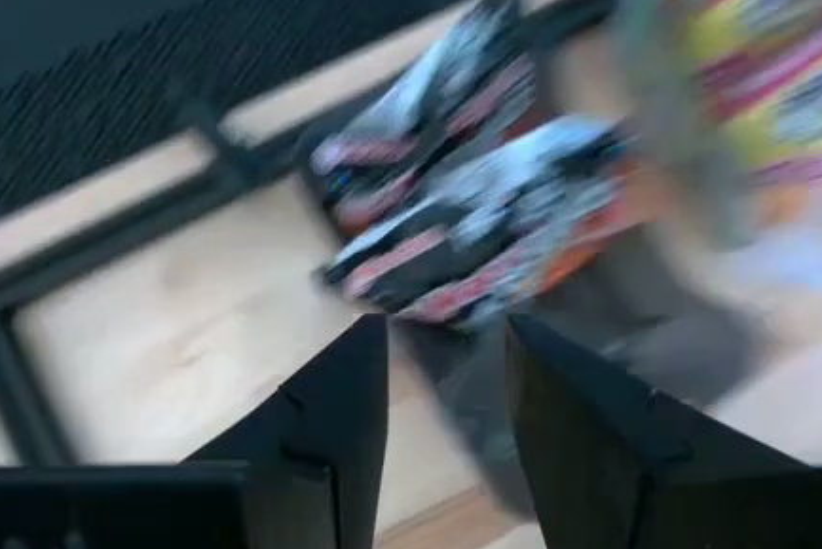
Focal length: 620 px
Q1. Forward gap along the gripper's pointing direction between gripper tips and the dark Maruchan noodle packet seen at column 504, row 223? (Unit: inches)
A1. The dark Maruchan noodle packet seen at column 504, row 223: 5.1in.

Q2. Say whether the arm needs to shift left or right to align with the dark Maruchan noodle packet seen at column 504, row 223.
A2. Confirmed: right.

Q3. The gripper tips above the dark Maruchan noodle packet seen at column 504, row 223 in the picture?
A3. No.

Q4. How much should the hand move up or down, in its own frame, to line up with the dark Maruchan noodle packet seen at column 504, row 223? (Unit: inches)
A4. Shift 0.9in down.

